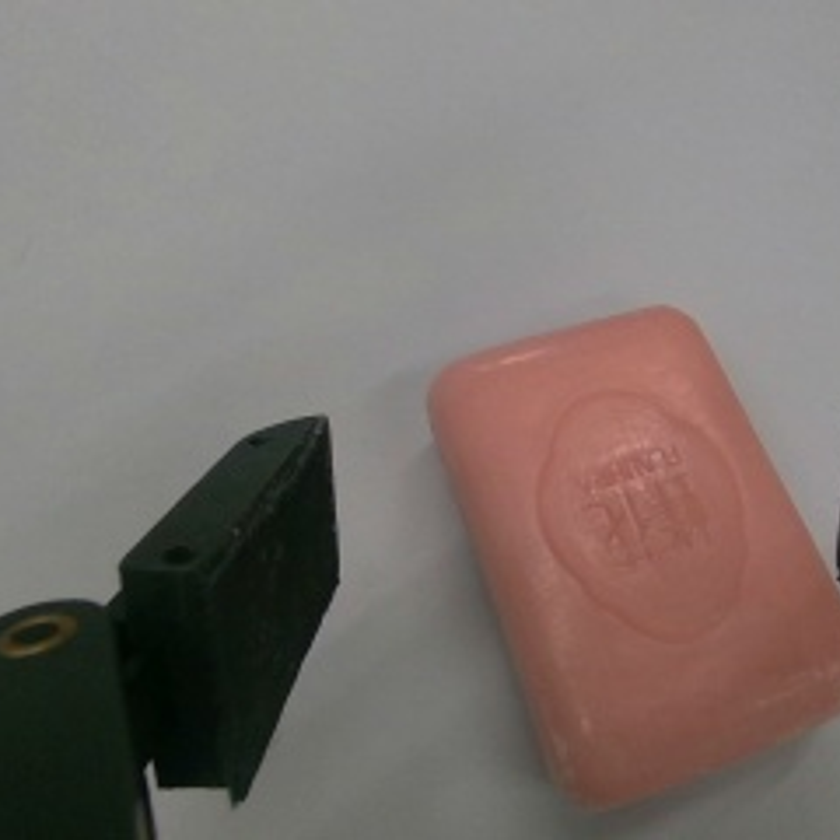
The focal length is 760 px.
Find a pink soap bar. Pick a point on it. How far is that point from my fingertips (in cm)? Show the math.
Where the fingertips would meet: pixel (576, 471), depth ≈ 11.4 cm
Pink soap bar: pixel (687, 649), depth ≈ 11.4 cm
Forward = object depth - fingertip depth = 11.4 - 11.4 = 0.0 cm
Right of the fingertips ≈ 1.7 cm
Down from the fingertips ≈ 2.7 cm
Straight-line distance = √(forward² + right² + down²) = √(0.0² + 1.7² + 2.7²) = 3.2 cm
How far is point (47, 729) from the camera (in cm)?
5.5
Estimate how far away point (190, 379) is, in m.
0.162
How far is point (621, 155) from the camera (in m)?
0.194
